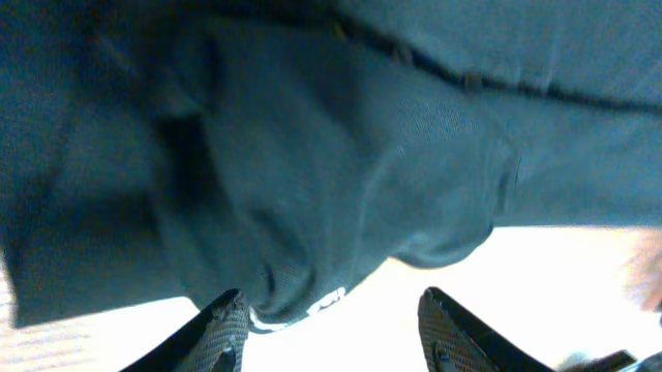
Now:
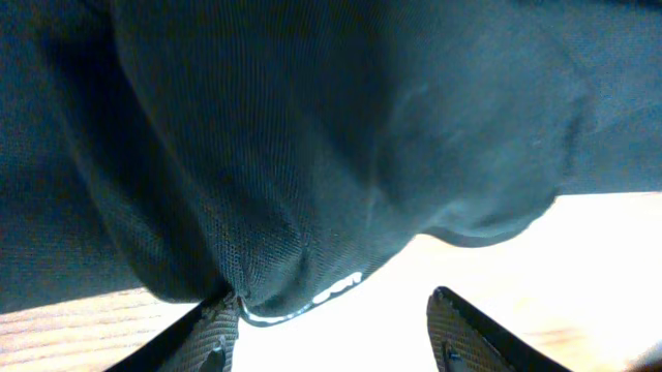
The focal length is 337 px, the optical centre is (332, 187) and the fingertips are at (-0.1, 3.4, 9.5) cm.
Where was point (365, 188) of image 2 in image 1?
[357, 223]
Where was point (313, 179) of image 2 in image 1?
[324, 216]
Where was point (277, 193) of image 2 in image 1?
[298, 226]
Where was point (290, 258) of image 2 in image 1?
[302, 275]
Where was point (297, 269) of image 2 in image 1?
[305, 283]
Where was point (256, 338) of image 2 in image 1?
[260, 343]
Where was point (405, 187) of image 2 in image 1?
[384, 222]
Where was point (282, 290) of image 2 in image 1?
[291, 301]
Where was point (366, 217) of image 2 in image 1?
[355, 245]
